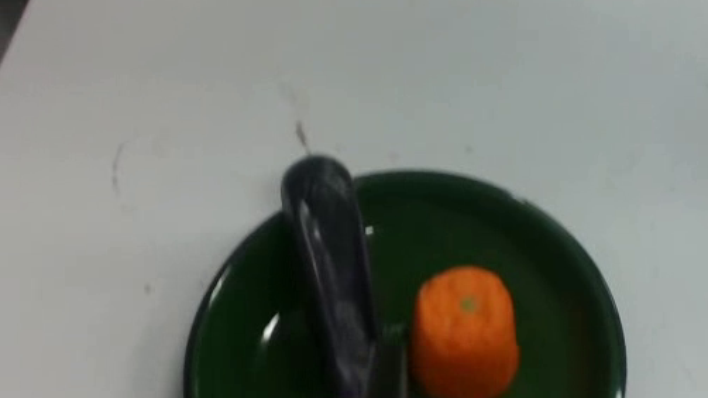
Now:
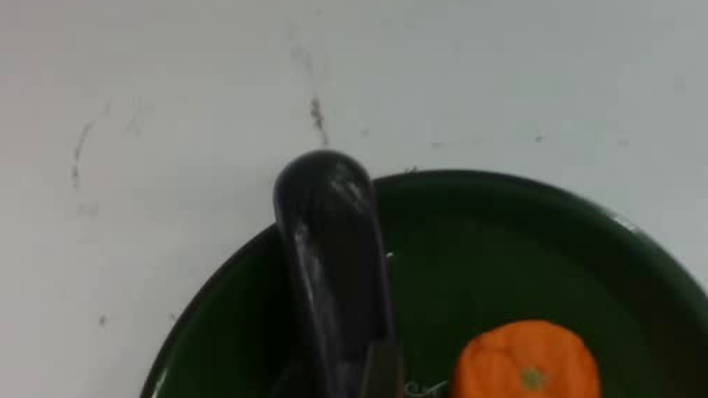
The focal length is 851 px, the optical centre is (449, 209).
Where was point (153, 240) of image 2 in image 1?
[181, 229]
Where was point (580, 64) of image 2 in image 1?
[497, 95]
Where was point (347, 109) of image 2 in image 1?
[324, 130]
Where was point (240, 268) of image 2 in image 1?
[256, 242]
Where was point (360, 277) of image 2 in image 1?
[347, 241]
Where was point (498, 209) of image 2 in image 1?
[441, 198]
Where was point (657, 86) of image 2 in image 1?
[554, 111]
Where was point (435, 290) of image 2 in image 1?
[396, 257]
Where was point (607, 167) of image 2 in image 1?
[518, 169]
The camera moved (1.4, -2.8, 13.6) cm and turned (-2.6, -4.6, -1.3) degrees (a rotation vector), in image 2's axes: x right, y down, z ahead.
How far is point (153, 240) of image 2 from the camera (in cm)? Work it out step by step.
Match in image 1: (181, 229)
Lens distortion: small
Corrected for the turn = (181, 229) rotated by (2.6, 4.6, 1.3) degrees = (254, 185)
Disparity in x = 254 - 153 = 101 px
Pixels from centre = 254 - 449 = -195 px
Depth = (focal length · move right - pixels from centre · move ahead) / disparity = (851 · 1.4 - (-195) · 13.6) / 101 = (1191.4 - (-2652)) / 101 = 3843.4 / 101 = 38.1 cm
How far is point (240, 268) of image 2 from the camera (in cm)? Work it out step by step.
Match in image 1: (256, 242)
Lens distortion: small
Corrected for the turn = (256, 242) rotated by (2.6, 4.6, 1.3) degrees = (327, 200)
Disparity in x = 327 - 240 = 87 px
Pixels from centre = 327 - 449 = -122 px
Depth = (focal length · move right - pixels from centre · move ahead) / disparity = (851 · 1.4 - (-122) · 13.6) / 87 = (1191.4 - (-1659.2)) / 87 = 2850.6 / 87 = 32.8 cm
